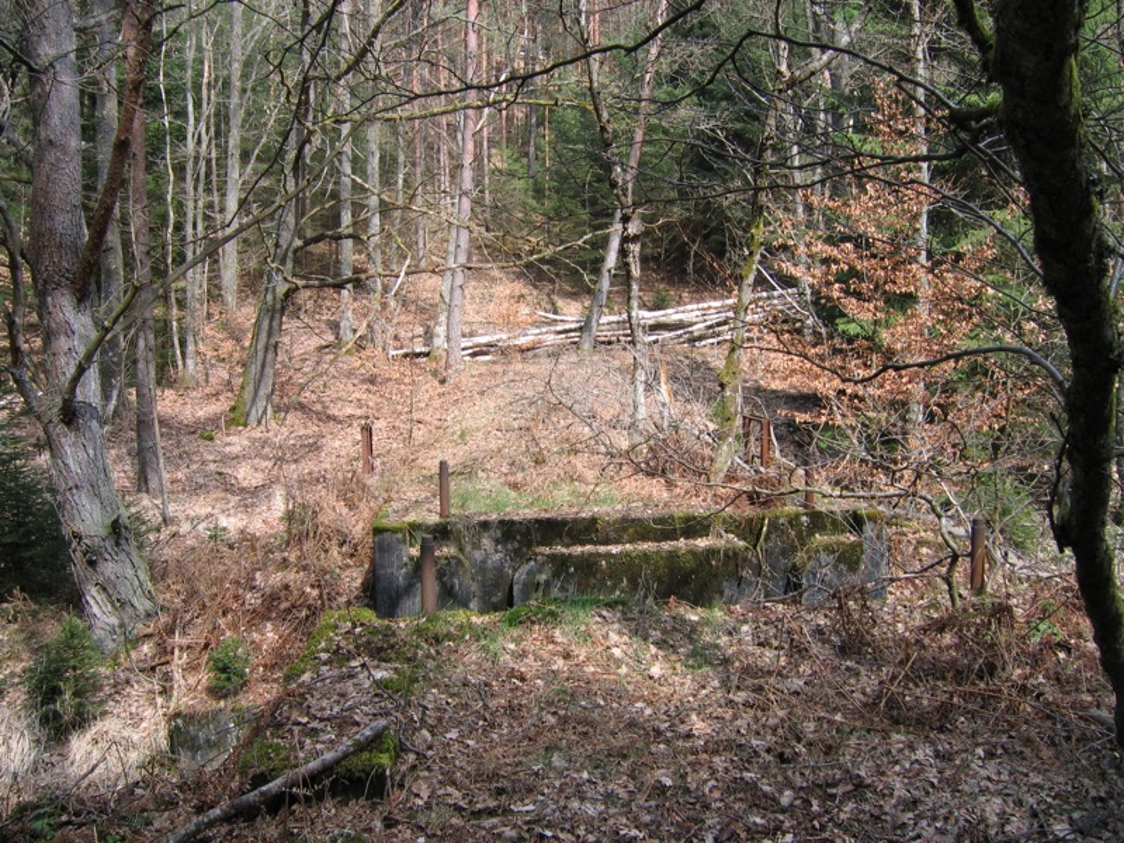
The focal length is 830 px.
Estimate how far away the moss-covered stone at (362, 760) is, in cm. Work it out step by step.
Endpoints: (339, 778), (397, 737)
Actual span: about 37.0 cm
Span in pixels = sqrt((397 - 339)^2 + (778 - 737)^2) = 71 px
Distance = focal length * actual span / span in pixels = 830 * 37.0 / 71 = 432.5 cm
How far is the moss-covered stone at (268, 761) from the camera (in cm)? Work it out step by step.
Endpoints: (241, 772), (289, 746)
Actual span: about 29.2 cm
Span in pixels = sqrt((289 - 241)^2 + (772 - 746)^2) = 55 px
Distance = focal length * actual span / span in pixels = 830 * 29.2 / 55 = 440.7 cm
